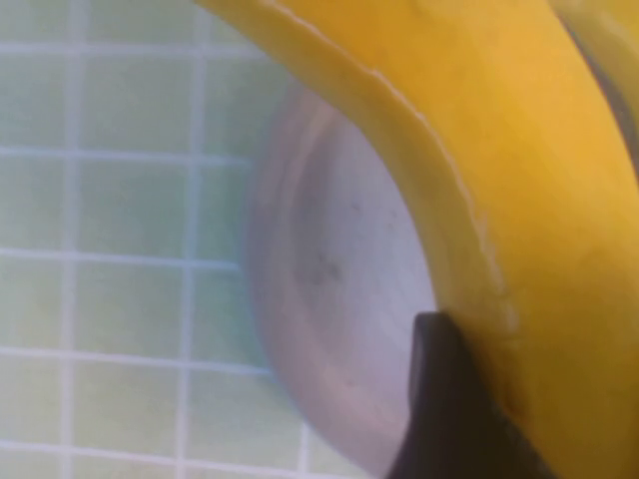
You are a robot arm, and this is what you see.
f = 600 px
A string stretched from the spot at pixel (275, 314) to the spot at pixel (386, 312) would measure 1.6 inches.
The estimated depth of the spot at pixel (275, 314) from the camera is 8.8 inches.
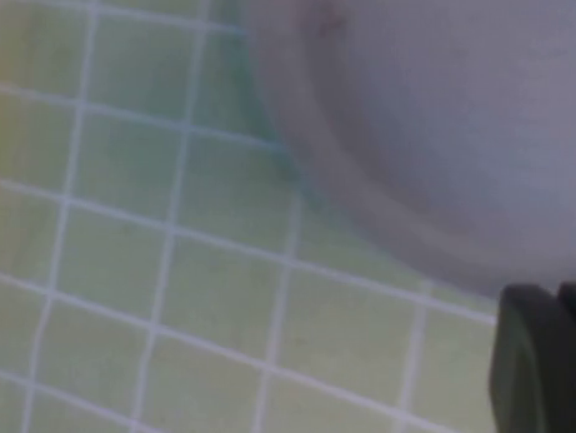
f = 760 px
A string stretched from the spot at pixel (305, 24) to the spot at pixel (391, 341) would measure 4.5 inches.
The estimated depth of the spot at pixel (188, 392) from the camera is 11.6 inches.
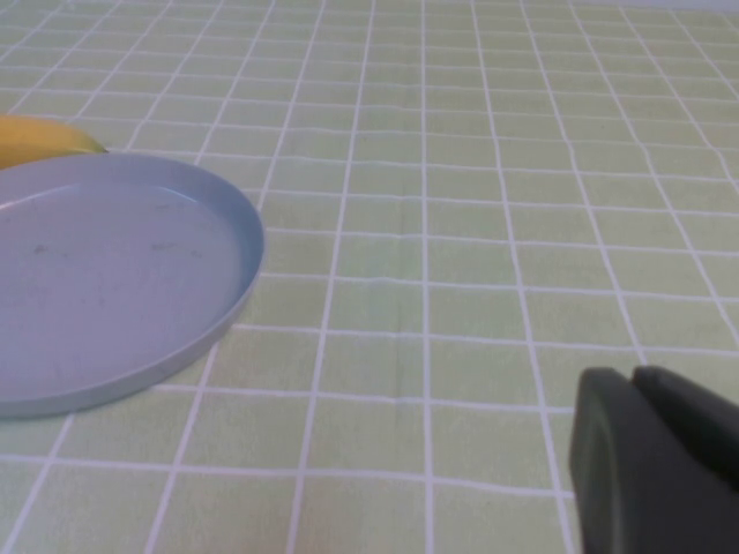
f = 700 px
A string stretched from the spot at pixel (21, 470) to the spot at pixel (612, 532) would measure 10.6 inches.
The estimated depth of the spot at pixel (591, 261) from the camera is 16.0 inches.
